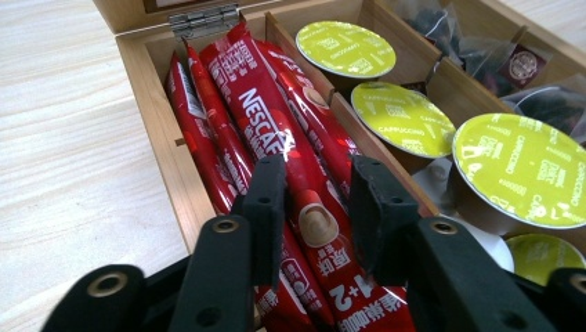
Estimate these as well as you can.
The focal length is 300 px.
Operator: Can you tell how much farther the camera is from the point at (159, 121) than from the red coffee stick at (293, 166) in inches? Return JSON.
Robot: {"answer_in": 0.8}
Operator: How far is the point at (137, 74) away from the point at (535, 264) in inches? Return JSON.
Robot: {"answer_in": 7.5}
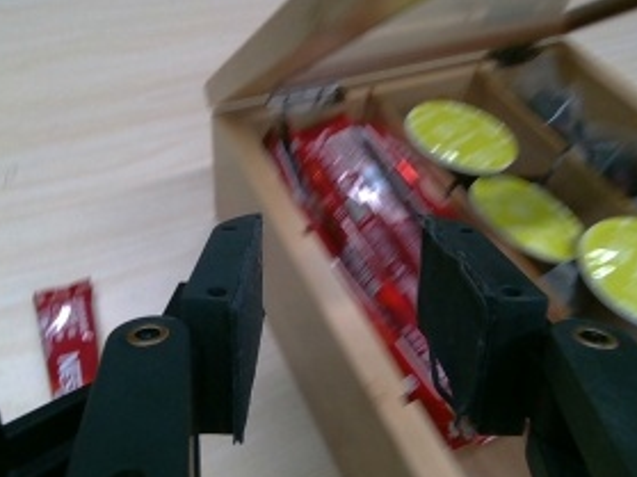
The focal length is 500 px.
Operator: How far is the point at (197, 39) away from the red packets at (364, 204) in inches? Return JSON.
Robot: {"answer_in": 10.3}
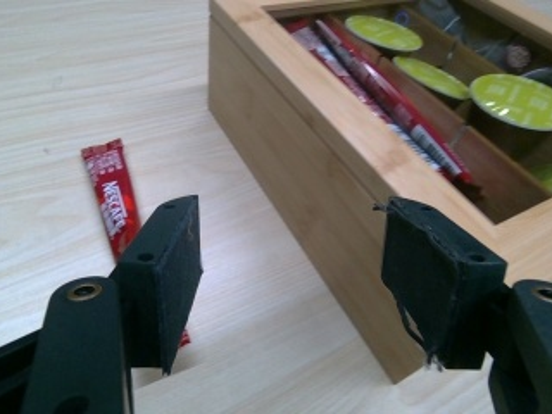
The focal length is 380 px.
Operator: How far is the sachet at (111, 199) away from the point at (382, 361) in inches? Return JSON.
Robot: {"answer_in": 6.6}
